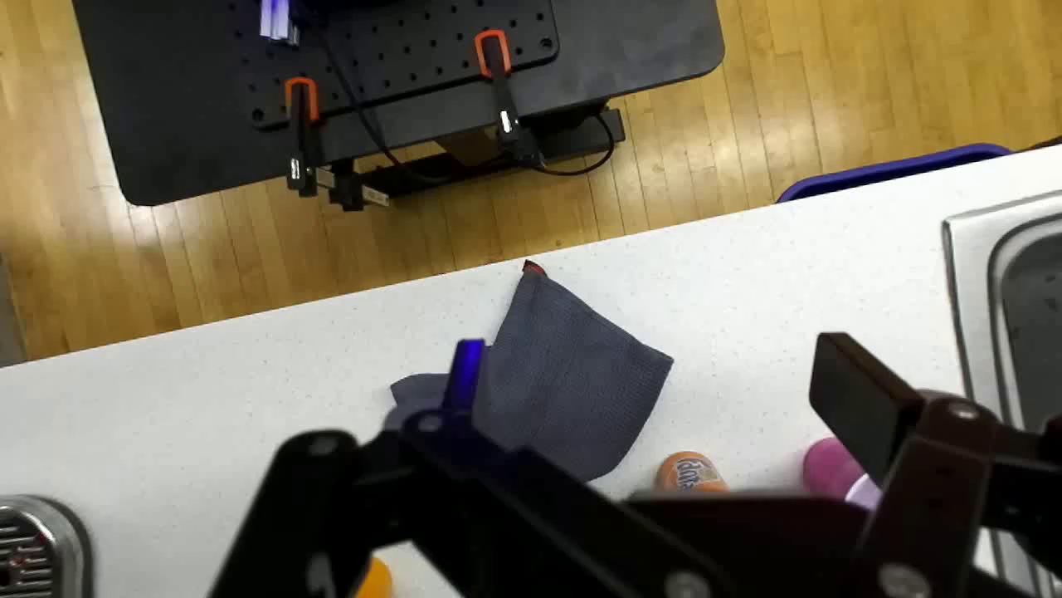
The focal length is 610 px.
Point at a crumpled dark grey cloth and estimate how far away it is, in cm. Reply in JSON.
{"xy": [572, 373], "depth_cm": 55.0}
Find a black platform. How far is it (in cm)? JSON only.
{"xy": [401, 105], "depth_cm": 55.3}
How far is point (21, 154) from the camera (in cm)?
155.2
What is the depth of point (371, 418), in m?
0.592
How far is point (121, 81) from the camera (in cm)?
56.1
